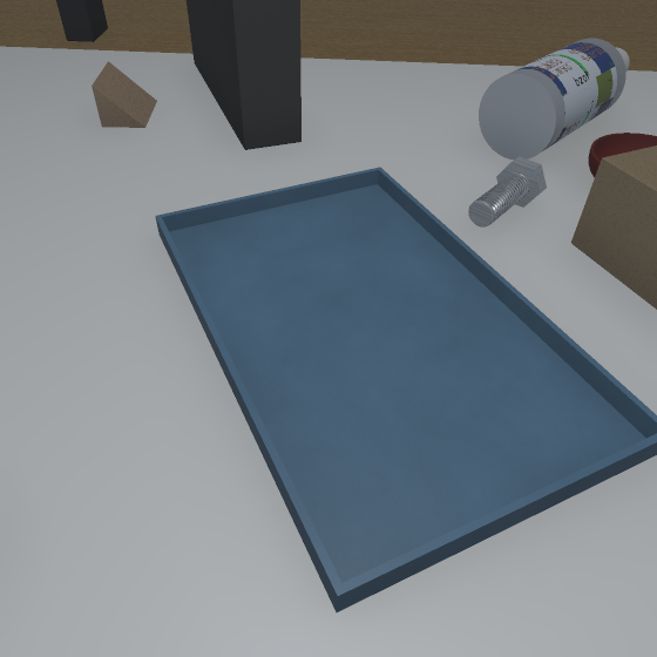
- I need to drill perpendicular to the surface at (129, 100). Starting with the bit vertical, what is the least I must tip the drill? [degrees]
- 44°
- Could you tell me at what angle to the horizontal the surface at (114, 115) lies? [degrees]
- 90°
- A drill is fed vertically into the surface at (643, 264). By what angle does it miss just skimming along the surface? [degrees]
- 0°
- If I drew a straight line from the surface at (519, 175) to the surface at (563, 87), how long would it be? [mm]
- 96 millimetres
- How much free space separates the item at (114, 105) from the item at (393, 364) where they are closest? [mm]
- 174 millimetres
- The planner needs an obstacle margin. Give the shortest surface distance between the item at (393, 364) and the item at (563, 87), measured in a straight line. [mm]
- 115 millimetres
